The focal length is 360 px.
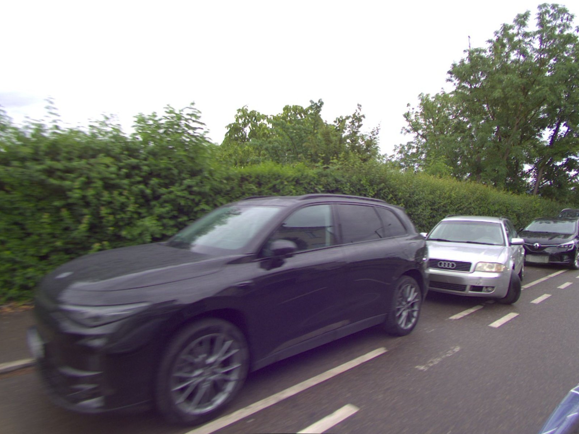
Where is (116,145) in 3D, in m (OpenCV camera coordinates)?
(-2.85, -1.13, 5.95)

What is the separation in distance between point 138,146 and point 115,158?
410 millimetres

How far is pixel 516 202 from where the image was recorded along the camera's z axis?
18477 millimetres

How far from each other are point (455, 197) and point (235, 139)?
16013mm

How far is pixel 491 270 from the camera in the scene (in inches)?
222

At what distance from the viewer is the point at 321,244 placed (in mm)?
4058

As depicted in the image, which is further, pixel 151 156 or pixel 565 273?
pixel 565 273

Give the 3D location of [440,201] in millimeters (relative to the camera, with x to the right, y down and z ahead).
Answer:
(5493, -554, 12976)

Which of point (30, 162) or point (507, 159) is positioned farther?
point (507, 159)

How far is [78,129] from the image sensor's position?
5527mm

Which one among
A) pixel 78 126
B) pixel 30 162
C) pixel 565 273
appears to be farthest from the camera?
pixel 565 273

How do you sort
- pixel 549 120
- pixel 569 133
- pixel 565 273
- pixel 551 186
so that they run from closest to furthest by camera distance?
pixel 565 273, pixel 569 133, pixel 549 120, pixel 551 186

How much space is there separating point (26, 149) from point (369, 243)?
4.55 m

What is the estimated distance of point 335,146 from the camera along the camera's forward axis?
11.3 m

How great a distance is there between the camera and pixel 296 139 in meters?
13.3

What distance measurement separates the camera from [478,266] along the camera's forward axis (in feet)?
19.0

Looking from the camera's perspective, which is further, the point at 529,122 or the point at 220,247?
the point at 529,122

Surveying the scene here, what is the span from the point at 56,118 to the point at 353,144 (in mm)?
8711

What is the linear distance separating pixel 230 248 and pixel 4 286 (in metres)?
4.00

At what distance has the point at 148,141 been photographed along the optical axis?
6871 millimetres

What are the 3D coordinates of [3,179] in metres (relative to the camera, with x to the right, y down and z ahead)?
(-3.97, -0.51, 5.04)

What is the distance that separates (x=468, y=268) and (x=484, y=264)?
318 millimetres

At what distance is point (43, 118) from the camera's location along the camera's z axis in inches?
207
